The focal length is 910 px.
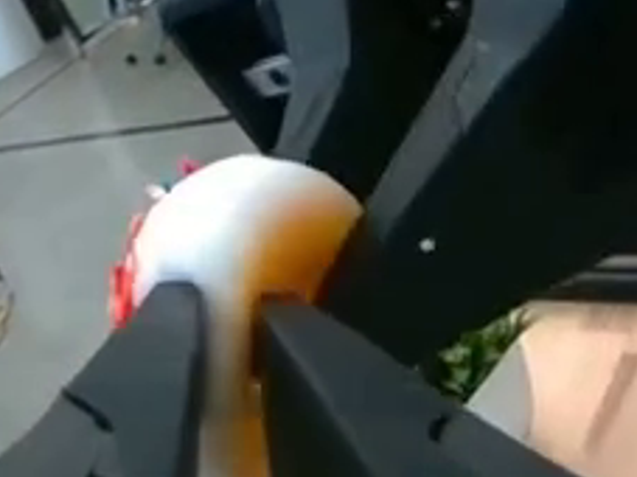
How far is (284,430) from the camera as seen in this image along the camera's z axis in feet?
0.322

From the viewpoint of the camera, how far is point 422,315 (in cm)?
12.5

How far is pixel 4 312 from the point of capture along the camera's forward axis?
350.6 cm

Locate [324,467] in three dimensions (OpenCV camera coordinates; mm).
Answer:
(0, 21, 86)

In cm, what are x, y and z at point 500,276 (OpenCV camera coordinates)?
(2.4, 0.5, 13.0)

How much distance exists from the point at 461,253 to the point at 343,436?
2.06 inches

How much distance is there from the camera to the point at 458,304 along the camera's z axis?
0.127 metres

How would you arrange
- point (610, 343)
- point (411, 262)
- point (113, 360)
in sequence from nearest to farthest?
point (113, 360) < point (411, 262) < point (610, 343)

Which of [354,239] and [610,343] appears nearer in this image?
[354,239]

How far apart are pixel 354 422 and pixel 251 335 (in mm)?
34

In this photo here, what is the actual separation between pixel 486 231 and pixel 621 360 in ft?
1.829

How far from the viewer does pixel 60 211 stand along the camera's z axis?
4.291m

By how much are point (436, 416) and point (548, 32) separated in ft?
0.213

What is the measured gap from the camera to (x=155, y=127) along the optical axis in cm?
480.6

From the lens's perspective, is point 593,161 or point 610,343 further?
point 610,343

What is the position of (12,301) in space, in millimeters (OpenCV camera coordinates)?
(-1240, 261, 3568)

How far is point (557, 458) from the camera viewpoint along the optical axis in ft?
1.956

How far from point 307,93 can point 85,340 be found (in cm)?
304.0

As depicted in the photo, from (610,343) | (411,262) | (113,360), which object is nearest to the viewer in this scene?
(113,360)

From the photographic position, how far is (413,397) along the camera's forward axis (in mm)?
81

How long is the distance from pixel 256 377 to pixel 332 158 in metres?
0.056

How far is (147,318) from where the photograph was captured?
3.70 inches

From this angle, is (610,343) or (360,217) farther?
(610,343)
